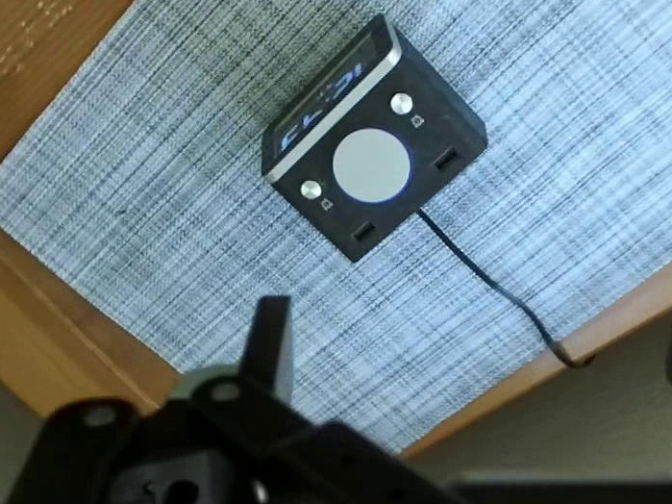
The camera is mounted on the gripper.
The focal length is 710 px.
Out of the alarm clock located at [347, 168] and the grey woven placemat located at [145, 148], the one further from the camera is the grey woven placemat.
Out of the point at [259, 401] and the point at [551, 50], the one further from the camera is the point at [551, 50].
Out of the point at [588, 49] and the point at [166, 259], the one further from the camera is the point at [166, 259].
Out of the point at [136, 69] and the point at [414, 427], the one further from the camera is the point at [414, 427].
